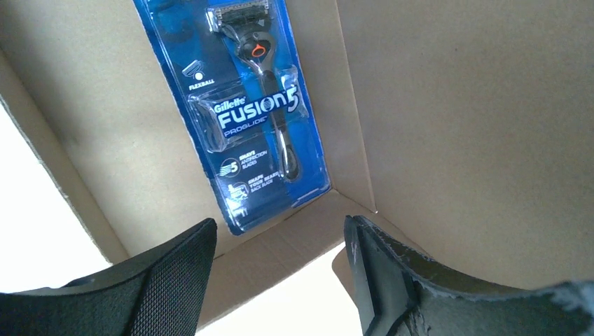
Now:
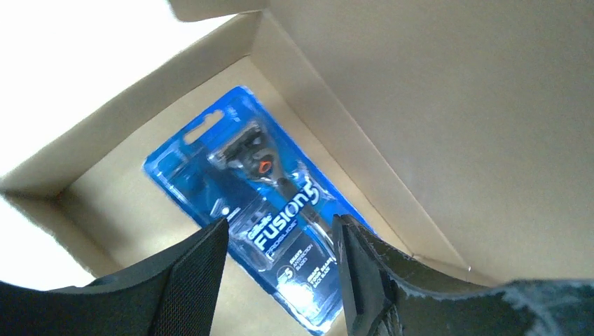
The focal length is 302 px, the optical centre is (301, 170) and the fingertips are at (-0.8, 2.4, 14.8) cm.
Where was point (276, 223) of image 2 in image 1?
[247, 110]
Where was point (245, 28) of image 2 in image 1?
out of view
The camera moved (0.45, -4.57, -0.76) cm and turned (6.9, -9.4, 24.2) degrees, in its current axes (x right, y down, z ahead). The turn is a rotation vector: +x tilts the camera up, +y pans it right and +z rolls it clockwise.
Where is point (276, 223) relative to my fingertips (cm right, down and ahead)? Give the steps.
Same point in image 1: (247, 110)
Lens distortion: small
With the camera's turn undone = (247, 110) rotated by (-6.9, 9.4, -24.2) degrees = (284, 163)
Disparity in y = 163 − 223 = -60 px
Pixels from centre = 163 − 170 = -7 px
Depth = (focal length × move down − pixels from centre × move ahead) / disparity = (302 × (-4.57) − (-7) × (-0.76)) / (-60) = (-1380.14 − 5.32) / (-60) = -1385.46 / (-60) = 23.1 cm
Right of the camera = (x − centre x) × depth / focal length = (276 − 301) × 23.1 / 302 = -1.9 cm
Down from the camera = (y − centre y) × depth / focal length = (223 − 170) × 23.1 / 302 = 4.1 cm
From the fingertips = (right, down, depth) − fingertips = (-1.9, 4.1, 23.1) − (-0.8, 2.4, 14.8) = (-1.1, 1.7, 8.3) cm
Between the fingers? no
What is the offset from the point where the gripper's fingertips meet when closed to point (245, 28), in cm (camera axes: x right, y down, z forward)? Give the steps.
Same point in image 1: out of view, so can't triangulate
Depth by eye ≈ 20.9 cm
Right of the camera = (x − centre x) × depth / focal length = (245 − 301) × 20.9 / 302 = -3.9 cm
Down from the camera = (y − centre y) × depth / focal length = (28 − 170) × 20.9 / 302 = -9.8 cm
From the fingertips = (right, down, depth) − fingertips = (-3.9, -9.8, 20.9) − (-0.8, 2.4, 14.8) = (-3.1, -12.2, 6.1) cm
Between the fingers? no
